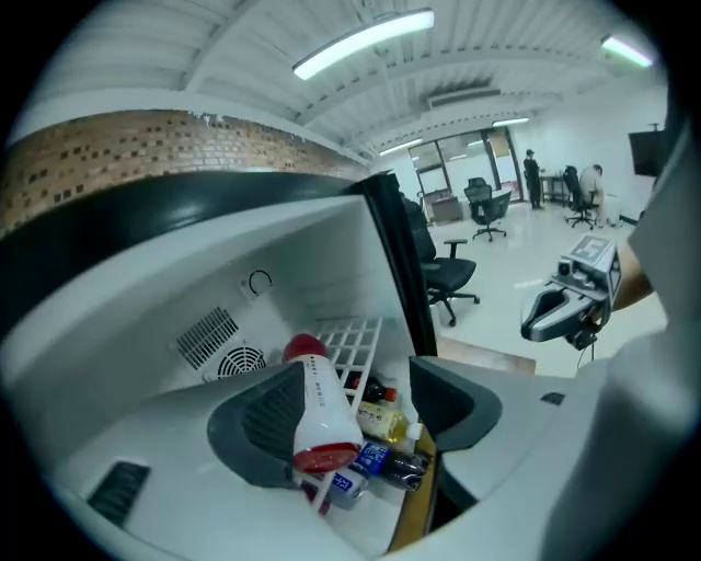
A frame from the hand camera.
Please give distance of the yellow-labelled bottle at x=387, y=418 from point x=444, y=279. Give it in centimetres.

about 126.3cm

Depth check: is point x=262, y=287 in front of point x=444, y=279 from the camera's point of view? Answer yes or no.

yes

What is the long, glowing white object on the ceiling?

It is a ceiling light.

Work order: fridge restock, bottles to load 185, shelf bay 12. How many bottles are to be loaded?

185 bottles.

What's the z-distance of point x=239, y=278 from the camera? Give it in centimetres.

about 24.7cm

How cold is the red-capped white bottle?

The photo can't show how cold the bottle is.

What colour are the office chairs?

Black.

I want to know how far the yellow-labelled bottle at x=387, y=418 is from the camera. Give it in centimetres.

about 24.5cm

